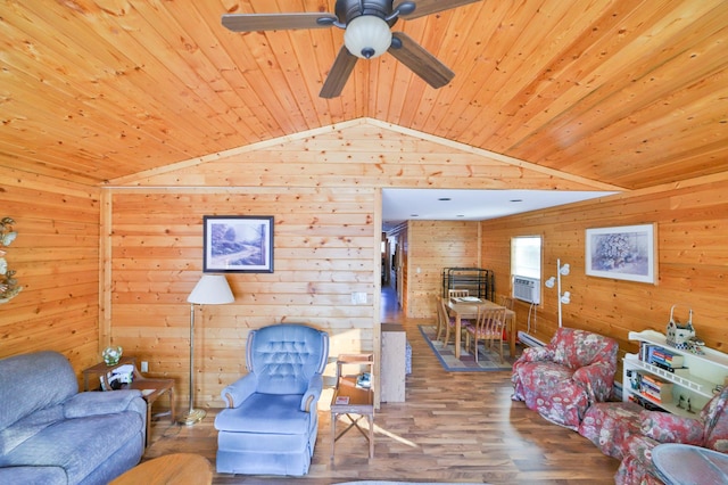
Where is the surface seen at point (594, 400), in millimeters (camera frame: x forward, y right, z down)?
(2979, 2249, 1538)

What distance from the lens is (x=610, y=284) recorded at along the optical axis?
12.0ft

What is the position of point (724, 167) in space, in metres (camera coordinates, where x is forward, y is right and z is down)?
(2.51, 2.96, -0.61)

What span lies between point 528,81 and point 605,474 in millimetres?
3012

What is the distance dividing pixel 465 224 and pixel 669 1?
20.9 feet

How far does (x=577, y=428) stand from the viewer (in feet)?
9.64

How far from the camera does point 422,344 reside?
18.1 ft

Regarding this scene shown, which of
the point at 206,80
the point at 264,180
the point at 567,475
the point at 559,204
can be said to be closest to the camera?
the point at 206,80

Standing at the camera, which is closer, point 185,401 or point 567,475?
point 567,475

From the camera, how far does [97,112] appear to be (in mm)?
2057

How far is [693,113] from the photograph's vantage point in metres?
1.91

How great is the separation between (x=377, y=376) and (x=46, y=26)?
3477 mm

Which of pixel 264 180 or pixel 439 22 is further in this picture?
pixel 264 180

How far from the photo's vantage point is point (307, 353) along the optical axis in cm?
295

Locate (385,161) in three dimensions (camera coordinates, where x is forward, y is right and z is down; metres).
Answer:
(3.31, 0.23, -0.88)

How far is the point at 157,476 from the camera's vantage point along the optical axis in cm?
176

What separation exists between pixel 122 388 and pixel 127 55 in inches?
115

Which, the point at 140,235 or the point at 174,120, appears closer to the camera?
the point at 174,120

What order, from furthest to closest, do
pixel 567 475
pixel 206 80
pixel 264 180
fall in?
pixel 264 180, pixel 567 475, pixel 206 80

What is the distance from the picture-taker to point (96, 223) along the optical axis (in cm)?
327

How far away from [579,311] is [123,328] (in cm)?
562

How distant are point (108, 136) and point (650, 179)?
16.0 feet

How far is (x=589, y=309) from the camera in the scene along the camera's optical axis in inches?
155
